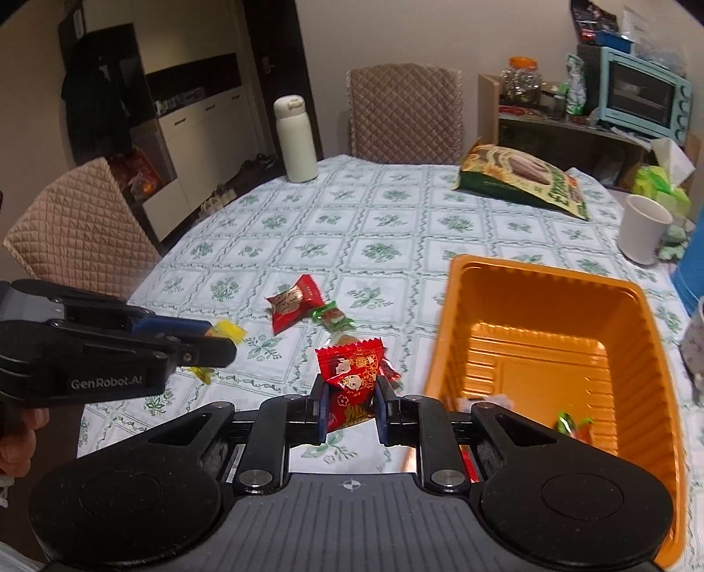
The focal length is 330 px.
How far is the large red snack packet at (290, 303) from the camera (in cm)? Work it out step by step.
Physical size ≈ 5.8 cm
Edges: (272, 315), (317, 287)
Size in the image = √((317 − 272)² + (315 − 287)²) = 53 px
Depth = focal length × physical size ÷ size in the image = 330 × 5.8 ÷ 53 = 36.1 cm
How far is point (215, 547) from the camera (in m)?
0.037
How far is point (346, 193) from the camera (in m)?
0.580
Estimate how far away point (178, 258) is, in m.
0.506
